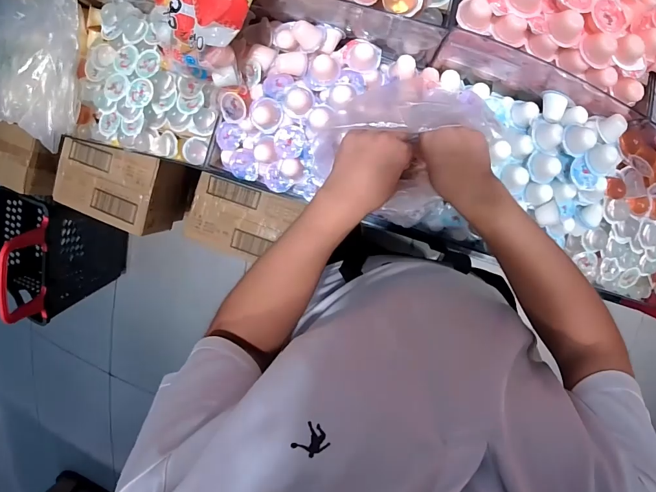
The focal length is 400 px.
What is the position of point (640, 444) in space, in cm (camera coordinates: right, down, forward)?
(24.9, 17.2, 22.1)

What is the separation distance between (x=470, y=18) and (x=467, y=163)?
6.85 inches

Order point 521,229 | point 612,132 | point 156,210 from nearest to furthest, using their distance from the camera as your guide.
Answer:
1. point 521,229
2. point 612,132
3. point 156,210

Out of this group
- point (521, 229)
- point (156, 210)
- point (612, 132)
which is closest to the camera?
point (521, 229)

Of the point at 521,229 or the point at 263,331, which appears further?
the point at 263,331

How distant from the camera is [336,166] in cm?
46.0

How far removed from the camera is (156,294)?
1.54 meters

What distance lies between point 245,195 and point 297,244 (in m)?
0.61

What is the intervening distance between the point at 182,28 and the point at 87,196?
2.189 ft

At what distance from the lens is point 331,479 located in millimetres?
215

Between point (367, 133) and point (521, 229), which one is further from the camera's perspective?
point (367, 133)

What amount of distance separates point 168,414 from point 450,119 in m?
0.44

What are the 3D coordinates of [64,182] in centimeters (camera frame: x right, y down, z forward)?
(-71.2, -15.4, 89.0)

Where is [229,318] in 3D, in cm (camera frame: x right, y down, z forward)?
(-11.1, 8.2, 43.5)

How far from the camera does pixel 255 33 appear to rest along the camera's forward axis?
1.766 ft

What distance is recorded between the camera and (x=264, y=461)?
0.23 metres

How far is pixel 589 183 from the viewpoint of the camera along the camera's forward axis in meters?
0.46

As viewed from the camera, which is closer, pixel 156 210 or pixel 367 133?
pixel 367 133

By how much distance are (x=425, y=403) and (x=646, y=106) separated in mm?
494

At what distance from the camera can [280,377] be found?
0.30m

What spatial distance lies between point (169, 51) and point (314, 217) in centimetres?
30.9

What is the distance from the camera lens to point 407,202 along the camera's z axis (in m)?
0.52

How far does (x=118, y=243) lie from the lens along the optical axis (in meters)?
1.54
